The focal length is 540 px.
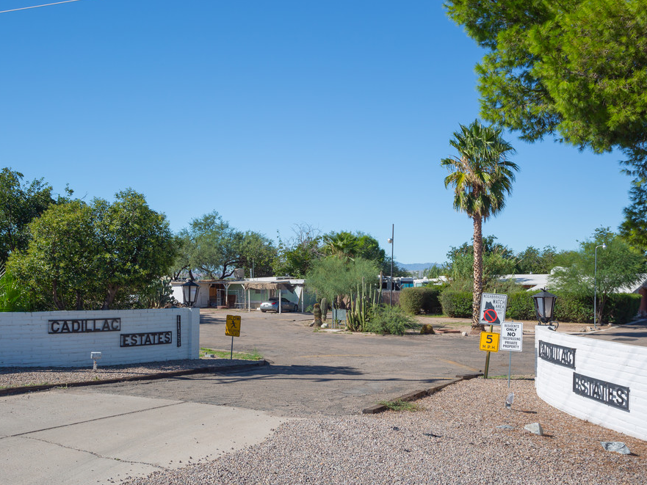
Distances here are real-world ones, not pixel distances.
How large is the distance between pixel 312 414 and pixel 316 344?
13180 mm

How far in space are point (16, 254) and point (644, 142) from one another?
517 inches

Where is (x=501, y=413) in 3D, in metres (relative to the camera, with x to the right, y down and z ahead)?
(2.79, 2.69, 8.51)

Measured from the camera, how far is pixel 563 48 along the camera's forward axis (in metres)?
8.92

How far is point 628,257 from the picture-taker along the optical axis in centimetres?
3239

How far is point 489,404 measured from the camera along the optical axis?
30.3 ft

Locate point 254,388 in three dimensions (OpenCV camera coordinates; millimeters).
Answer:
(-1343, 2841, 10396)

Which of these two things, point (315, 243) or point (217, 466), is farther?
point (315, 243)

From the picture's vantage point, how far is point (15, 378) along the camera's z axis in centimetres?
990

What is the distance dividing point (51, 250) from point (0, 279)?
1.30m

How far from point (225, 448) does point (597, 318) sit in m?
31.8

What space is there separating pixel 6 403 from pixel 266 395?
4178 millimetres

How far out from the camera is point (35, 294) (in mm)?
12342

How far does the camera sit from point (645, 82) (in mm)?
8351

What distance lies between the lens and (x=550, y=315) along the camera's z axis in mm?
10598

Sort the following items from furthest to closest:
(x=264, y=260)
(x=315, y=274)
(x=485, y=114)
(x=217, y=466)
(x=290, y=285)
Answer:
(x=264, y=260) > (x=290, y=285) > (x=315, y=274) > (x=485, y=114) > (x=217, y=466)

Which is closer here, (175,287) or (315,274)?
(315,274)

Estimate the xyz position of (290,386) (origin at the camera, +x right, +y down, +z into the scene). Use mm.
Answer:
(-669, 2907, 10819)

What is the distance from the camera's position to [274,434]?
6.77 meters

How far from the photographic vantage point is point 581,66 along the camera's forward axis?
28.7 ft

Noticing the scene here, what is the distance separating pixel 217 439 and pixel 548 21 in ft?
28.1

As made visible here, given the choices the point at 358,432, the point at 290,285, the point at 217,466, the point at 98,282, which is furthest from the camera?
the point at 290,285

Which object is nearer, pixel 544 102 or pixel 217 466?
pixel 217 466
